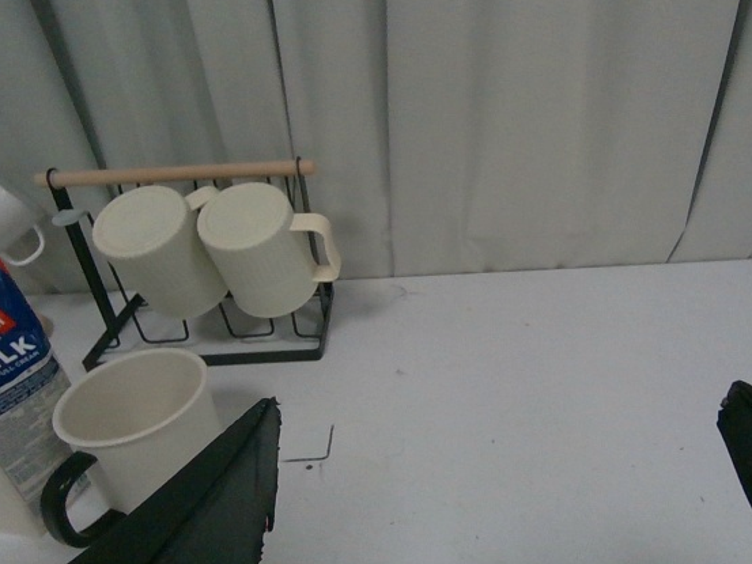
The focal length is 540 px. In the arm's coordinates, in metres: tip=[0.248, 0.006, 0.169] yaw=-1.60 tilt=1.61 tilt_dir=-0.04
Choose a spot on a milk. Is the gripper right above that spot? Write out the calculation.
Milk: at (25, 417)
Going straight down, the gripper lands: below the image
Offset right in the image ≈ -0.267 m
Offset up in the image ≈ 0.177 m
Image right, in the arm's axes = (cos(yaw), sin(yaw)) = (cos(-1.60), sin(-1.60)) = (-0.029, -1.000)
Image up, in the arm's axes = (-sin(yaw), cos(yaw)) = (1.000, -0.029)
Move = offset right × image right + offset up × image up = -0.267 × (-0.029, -1.000) + 0.177 × (1.000, -0.029) = (0.185, 0.262) m
Goal = tip + move = (0.248, 0.006) + (0.185, 0.262) = (0.433, 0.268) m
Distance to move = √(0.185² + 0.262²) = 0.321 m
Lined up (within 0.02 m)? 0.321 ≥ 0.02, so no
